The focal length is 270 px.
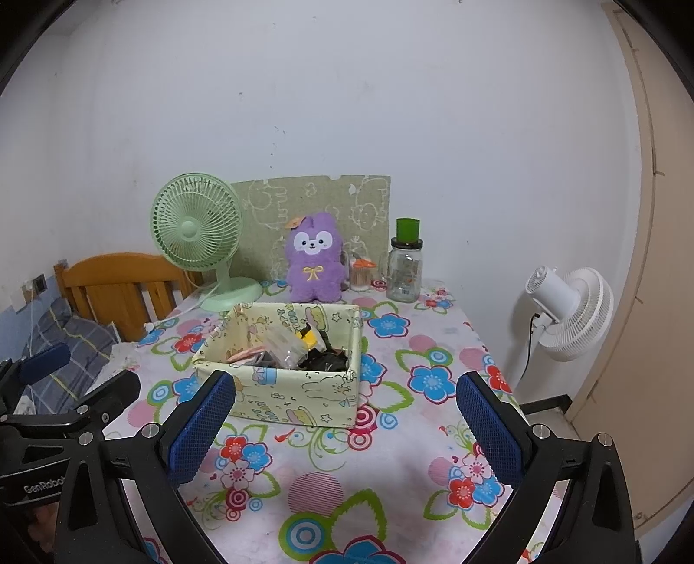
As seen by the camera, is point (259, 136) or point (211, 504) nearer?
point (211, 504)

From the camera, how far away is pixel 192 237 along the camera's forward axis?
46.4 cm

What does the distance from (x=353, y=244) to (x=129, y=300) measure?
84.9 centimetres

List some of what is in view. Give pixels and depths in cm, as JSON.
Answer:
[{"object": "pale yellow cartoon-print fabric box", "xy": [286, 391], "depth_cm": 27.5}]

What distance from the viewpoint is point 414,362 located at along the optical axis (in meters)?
0.419

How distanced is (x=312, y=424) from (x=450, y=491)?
0.603 ft

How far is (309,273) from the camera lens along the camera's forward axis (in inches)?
23.50

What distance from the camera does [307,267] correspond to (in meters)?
0.599

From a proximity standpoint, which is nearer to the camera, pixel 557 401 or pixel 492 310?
pixel 492 310

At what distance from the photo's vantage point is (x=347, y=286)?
688mm

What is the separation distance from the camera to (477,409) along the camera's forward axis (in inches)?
3.41

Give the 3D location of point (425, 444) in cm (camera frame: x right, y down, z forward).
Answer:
(9.8, 17.8, 27.8)

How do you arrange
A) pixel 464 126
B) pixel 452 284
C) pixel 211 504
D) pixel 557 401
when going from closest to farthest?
1. pixel 211 504
2. pixel 464 126
3. pixel 452 284
4. pixel 557 401

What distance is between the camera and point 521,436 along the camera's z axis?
61 millimetres

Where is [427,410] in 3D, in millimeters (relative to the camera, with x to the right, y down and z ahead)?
(111, 153, 328)

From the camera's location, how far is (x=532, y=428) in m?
0.064

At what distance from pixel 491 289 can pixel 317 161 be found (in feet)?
2.058

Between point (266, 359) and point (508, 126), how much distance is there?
81.3cm
